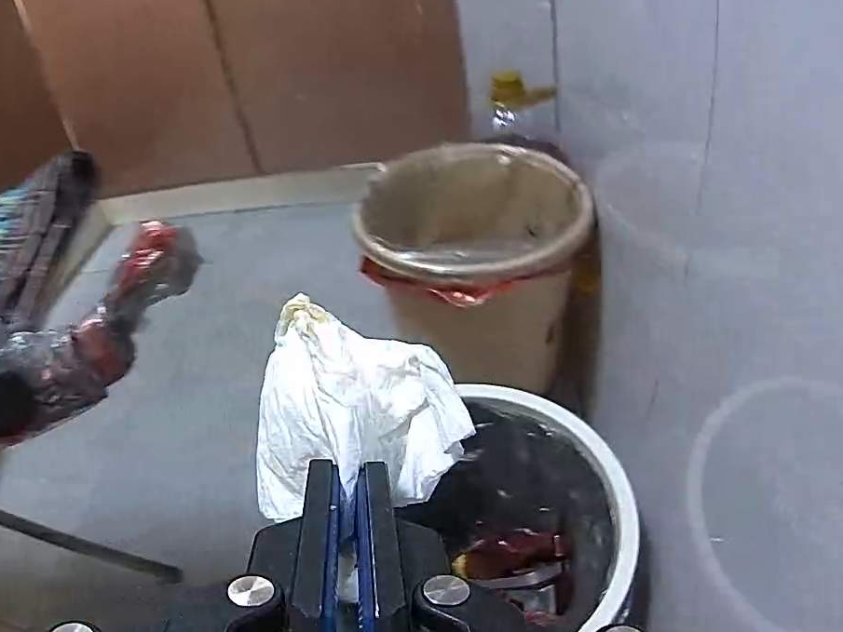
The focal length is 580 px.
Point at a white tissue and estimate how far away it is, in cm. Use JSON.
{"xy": [345, 398], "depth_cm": 13.7}
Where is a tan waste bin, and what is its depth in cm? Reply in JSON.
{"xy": [469, 235], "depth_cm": 76.0}
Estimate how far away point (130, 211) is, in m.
1.303
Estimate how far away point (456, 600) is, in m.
0.075
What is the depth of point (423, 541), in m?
0.094
